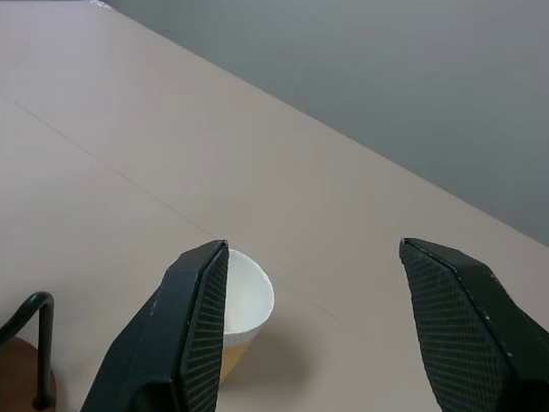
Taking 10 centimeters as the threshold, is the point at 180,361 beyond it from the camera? no
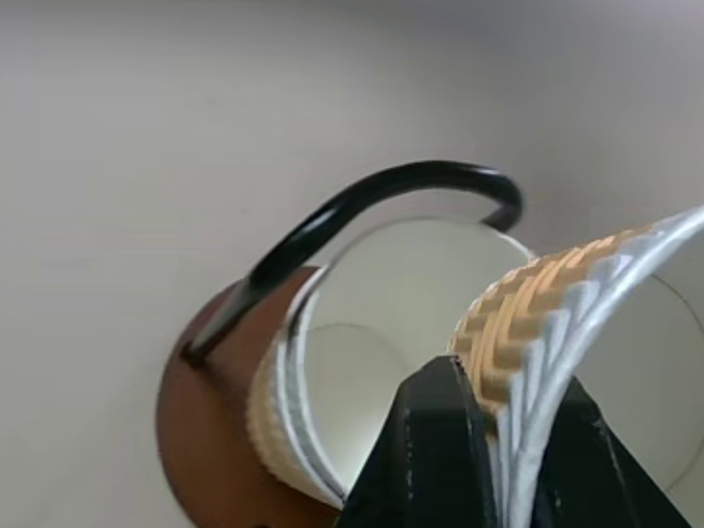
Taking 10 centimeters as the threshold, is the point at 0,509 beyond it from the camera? yes
